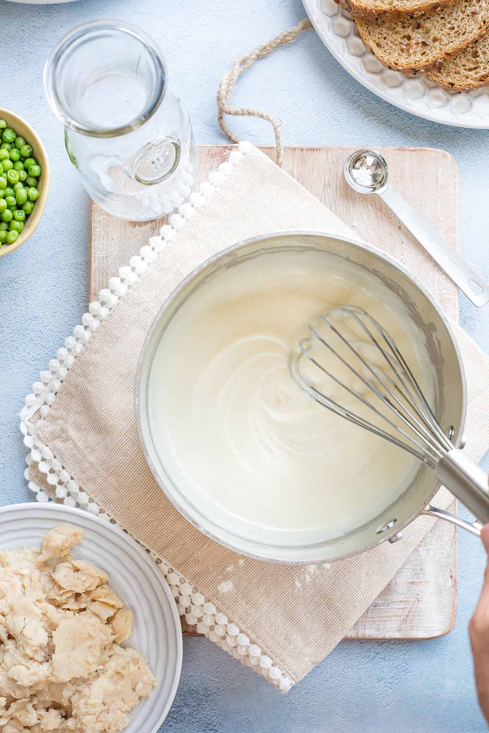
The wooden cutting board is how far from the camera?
around 69 cm
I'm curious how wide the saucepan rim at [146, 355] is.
around 18 cm
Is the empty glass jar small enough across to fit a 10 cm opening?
yes
